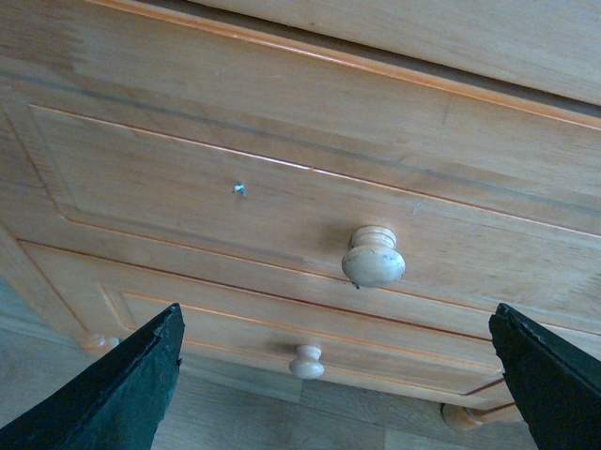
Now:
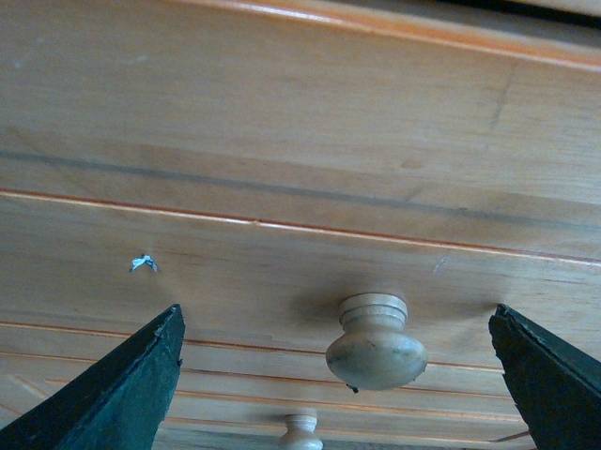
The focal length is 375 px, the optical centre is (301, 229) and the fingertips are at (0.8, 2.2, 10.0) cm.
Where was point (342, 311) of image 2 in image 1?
[354, 237]
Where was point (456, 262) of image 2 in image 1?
[427, 207]
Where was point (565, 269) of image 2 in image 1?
[493, 218]
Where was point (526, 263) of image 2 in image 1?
[469, 211]
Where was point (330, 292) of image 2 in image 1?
[348, 222]
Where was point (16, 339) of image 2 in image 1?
[124, 247]
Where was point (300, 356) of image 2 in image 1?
[319, 279]
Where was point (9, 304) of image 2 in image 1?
[136, 215]
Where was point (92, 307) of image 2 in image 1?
[190, 223]
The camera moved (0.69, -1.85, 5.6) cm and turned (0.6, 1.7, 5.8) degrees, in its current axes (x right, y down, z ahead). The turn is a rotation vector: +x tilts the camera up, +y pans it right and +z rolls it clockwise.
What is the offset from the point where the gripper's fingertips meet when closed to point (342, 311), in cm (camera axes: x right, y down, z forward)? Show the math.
Match in image 1: (354, 237)
Lens distortion: small
Without the rotation = (354, 237) rotated by (-0.6, -1.7, -5.8) degrees = (343, 236)
Shift in y = 236 - 311 = -75 px
Pixels from centre = 236 - 229 = 7 px
Depth = (focal length × move down - pixels from centre × move ahead) / shift = (375 × (-1.85) - 7 × 5.6) / (-75) = (-693.75 - 39.2) / (-75) = -732.95 / (-75) = 9.8 cm
Right of the camera = (x - centre x) × depth / focal length = (342 - 301) × 9.8 / 375 = 1.1 cm
Down from the camera = (y - centre y) × depth / focal length = (311 - 229) × 9.8 / 375 = 2.1 cm
From the fingertips = (right, down, depth) - fingertips = (1.1, 2.1, 9.8) - (0.8, 2.2, 10.0) = (0.3, -0.1, -0.2) cm
If I closed now, would that point be between the fingertips? yes
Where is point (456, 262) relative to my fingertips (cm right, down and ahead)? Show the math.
Match in image 1: (427, 207)
Lens distortion: small
Without the rotation = (427, 207) rotated by (-0.6, -1.7, -5.8) degrees = (412, 199)
Shift in y = 199 - 262 = -63 px
Pixels from centre = 199 - 229 = -30 px
Depth = (focal length × move down - pixels from centre × move ahead) / shift = (375 × (-1.85) - (-30) × 5.6) / (-63) = (-693.75 - (-168)) / (-63) = -525.75 / (-63) = 8.3 cm
Right of the camera = (x - centre x) × depth / focal length = (456 - 301) × 8.3 / 375 = 3.4 cm
Down from the camera = (y - centre y) × depth / focal length = (262 - 229) × 8.3 / 375 = 0.7 cm
From the fingertips = (right, down, depth) - fingertips = (3.4, 0.7, 8.3) - (0.8, 2.2, 10.0) = (2.6, -1.5, -1.7) cm
If I closed now, would that point be between the fingertips? no
